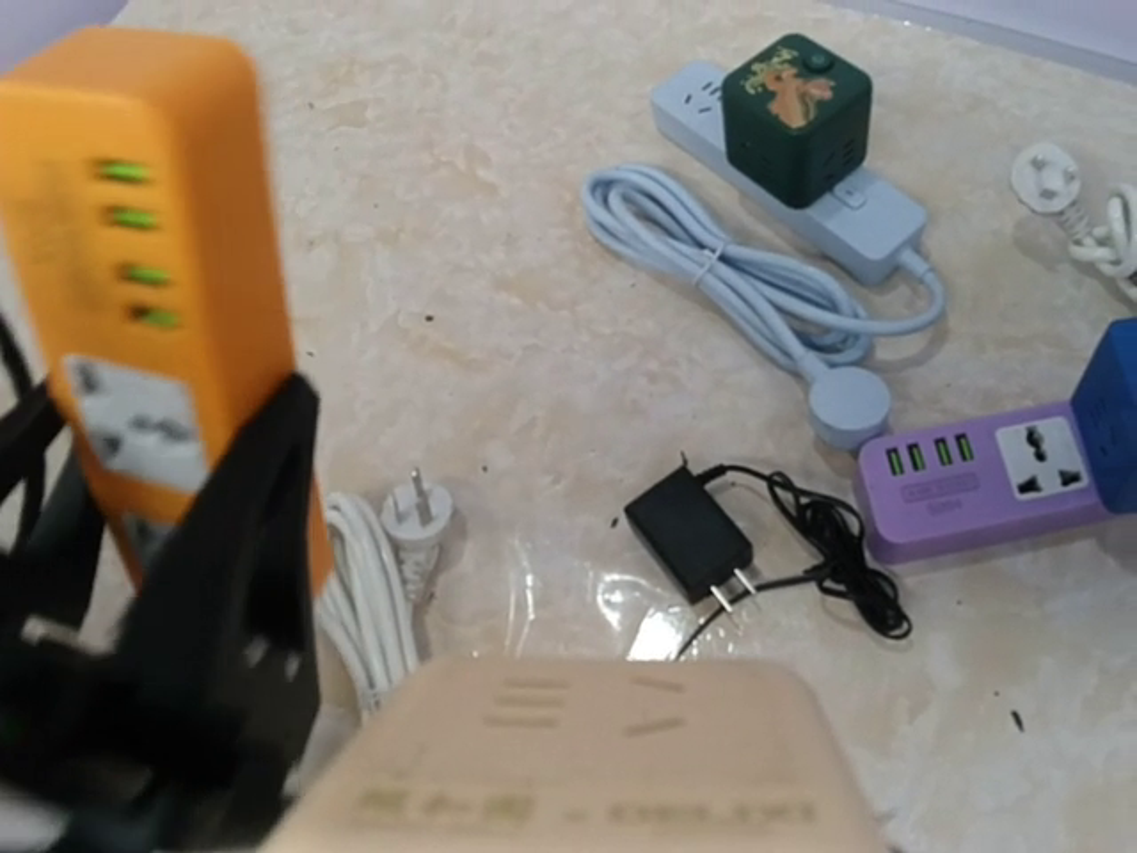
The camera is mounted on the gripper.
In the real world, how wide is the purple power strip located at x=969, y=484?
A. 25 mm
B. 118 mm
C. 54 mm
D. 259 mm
C
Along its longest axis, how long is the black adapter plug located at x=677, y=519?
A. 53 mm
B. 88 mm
A
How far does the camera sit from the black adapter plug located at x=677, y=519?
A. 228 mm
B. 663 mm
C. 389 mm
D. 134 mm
C
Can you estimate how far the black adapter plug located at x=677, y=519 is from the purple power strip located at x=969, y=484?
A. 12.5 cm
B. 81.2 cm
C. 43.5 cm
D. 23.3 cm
A
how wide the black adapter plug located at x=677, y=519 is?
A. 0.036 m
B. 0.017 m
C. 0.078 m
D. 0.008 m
A
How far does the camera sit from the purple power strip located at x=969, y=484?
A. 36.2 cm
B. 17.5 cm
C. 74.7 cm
A
